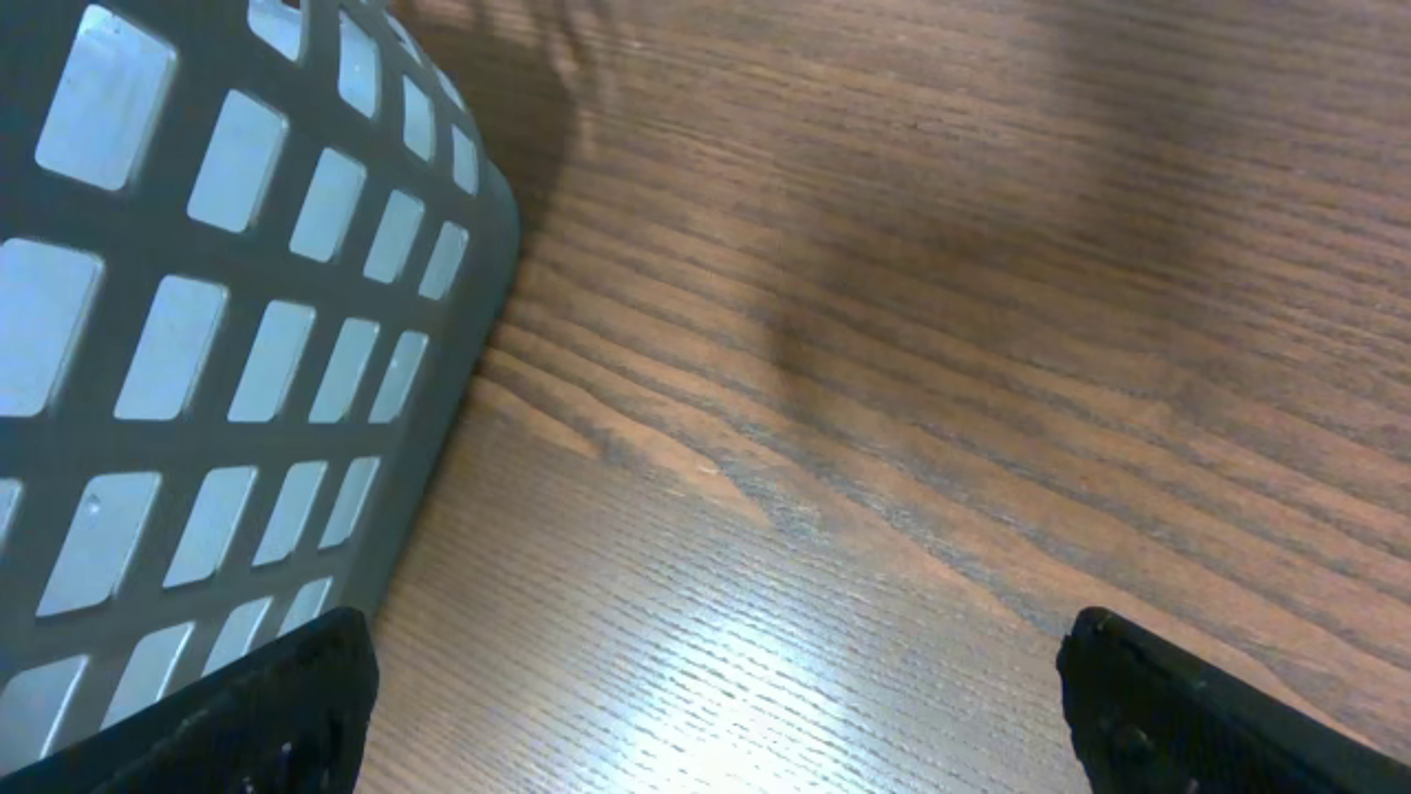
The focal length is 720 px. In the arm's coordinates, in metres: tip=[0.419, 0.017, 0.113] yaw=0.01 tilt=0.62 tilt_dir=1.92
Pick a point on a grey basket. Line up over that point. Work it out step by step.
Grey basket: at (243, 340)
Going straight down, the gripper lands at: (796, 563)
Error right in the image ≈ -0.089 m
Error up in the image ≈ 0.047 m
Image right, in the arm's axes = (cos(yaw), sin(yaw)) = (cos(0.01), sin(0.01)) = (1.000, 0.010)
Image up, in the arm's axes = (-sin(yaw), cos(yaw)) = (-0.010, 1.000)
Move = error right × image right + error up × image up = -0.089 × (1.000, 0.010) + 0.047 × (-0.010, 1.000) = (-0.089, 0.046) m
New position = tip + move = (0.419, 0.017) + (-0.089, 0.046) = (0.330, 0.063) m
Length of the move = √((-0.089)² + 0.046²) = 0.100 m
Lined up before the move (within 0.02 m)? 0.100 ≥ 0.02, so no
